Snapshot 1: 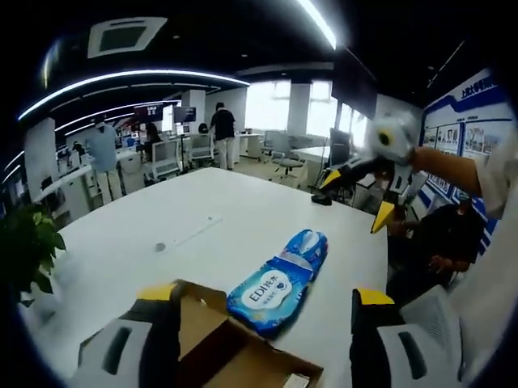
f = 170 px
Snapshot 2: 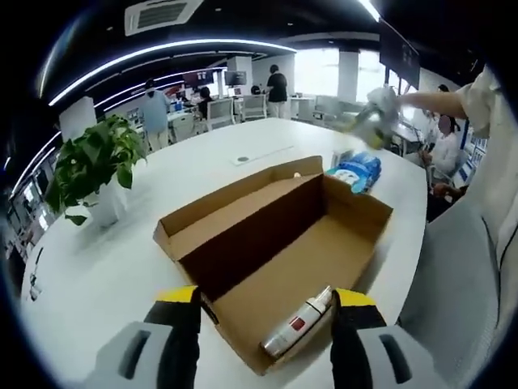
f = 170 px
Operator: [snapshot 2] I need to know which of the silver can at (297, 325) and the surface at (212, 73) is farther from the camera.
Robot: the surface at (212, 73)
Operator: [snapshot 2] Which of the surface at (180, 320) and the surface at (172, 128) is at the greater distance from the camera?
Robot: the surface at (172, 128)
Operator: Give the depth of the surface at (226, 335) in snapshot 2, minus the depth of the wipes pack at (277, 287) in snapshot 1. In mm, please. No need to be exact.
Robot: -192 mm
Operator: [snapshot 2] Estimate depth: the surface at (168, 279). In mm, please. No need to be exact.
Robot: 244 mm
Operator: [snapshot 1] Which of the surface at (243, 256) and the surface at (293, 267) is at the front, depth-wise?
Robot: the surface at (293, 267)
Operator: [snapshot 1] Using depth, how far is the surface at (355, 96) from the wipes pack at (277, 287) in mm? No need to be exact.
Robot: 1016 mm
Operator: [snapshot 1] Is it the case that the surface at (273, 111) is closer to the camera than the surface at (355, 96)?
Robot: no
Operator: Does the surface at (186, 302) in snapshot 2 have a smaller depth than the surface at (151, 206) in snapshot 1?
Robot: yes
